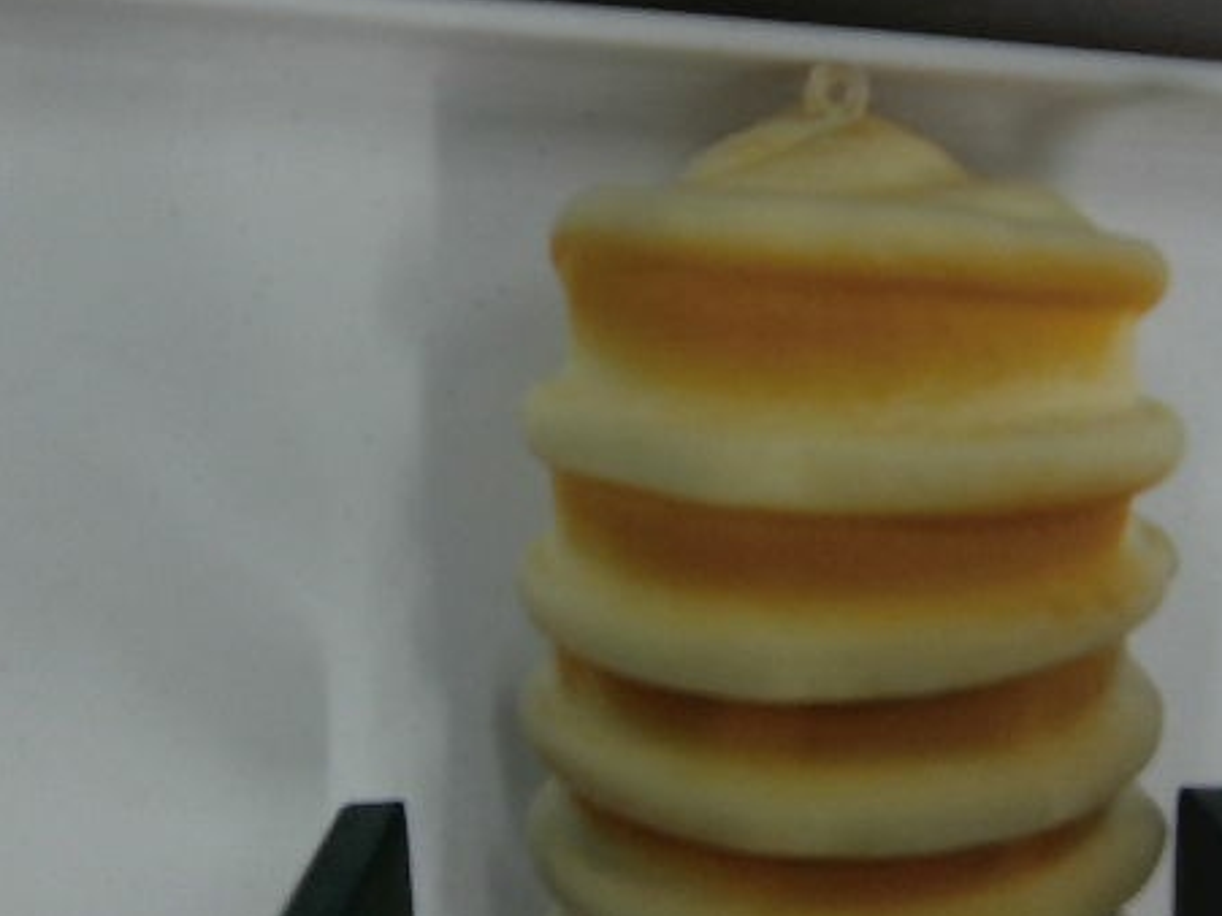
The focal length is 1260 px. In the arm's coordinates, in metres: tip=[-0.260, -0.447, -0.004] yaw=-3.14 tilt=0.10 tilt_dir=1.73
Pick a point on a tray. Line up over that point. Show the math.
Tray: at (188, 307)
Where the gripper would land: (783, 819)
Gap right in the picture ≈ -0.068 m
Gap up in the picture ≈ 0.068 m
Picture right, in the arm's axes = (cos(yaw), sin(yaw)) = (cos(-3.14), sin(-3.14)) = (-1.000, -0.002)
Picture up, in the arm's axes = (-sin(yaw), cos(yaw)) = (0.002, -1.000)
Move = gap right * picture right + gap up * picture up = -0.068 * (-1.000, -0.002) + 0.068 * (0.002, -1.000) = (0.068, -0.068) m
Goal = tip + move = (-0.260, -0.447) + (0.068, -0.068) = (-0.192, -0.515) m
Length of the move = sqrt(0.068^2 + (-0.068)^2) = 0.096 m
Lined up already (within 0.02 m)? 0.096 >= 0.02, so no
